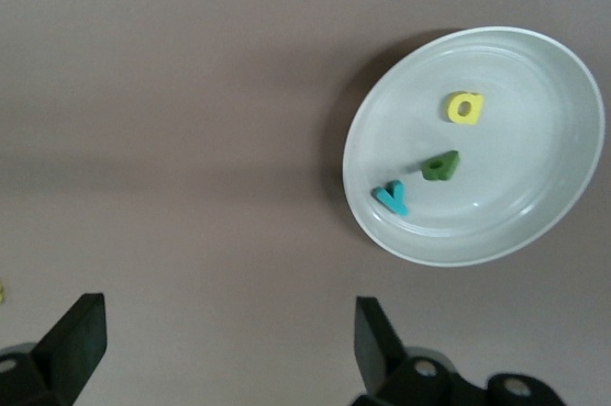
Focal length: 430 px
### Tool tip moves 77 mm along its heading. Still short of the beige plate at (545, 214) afterwards?
yes

### Lateral offset direction of the beige plate relative to the TCP: left or right? Reply in plain English.
Measured against the claw, the beige plate lies right.

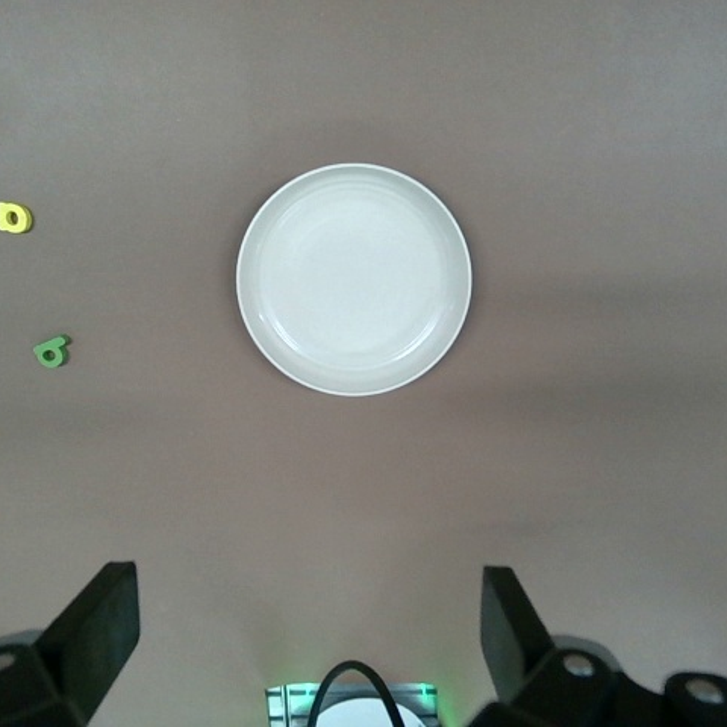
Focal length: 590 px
### Tool tip moves 100 mm along its heading. Still short of the beige plate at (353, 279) afterwards?
yes

### Lateral offset direction of the beige plate relative to the TCP: left or right? Reply in plain English.
Measured against the claw, the beige plate lies right.

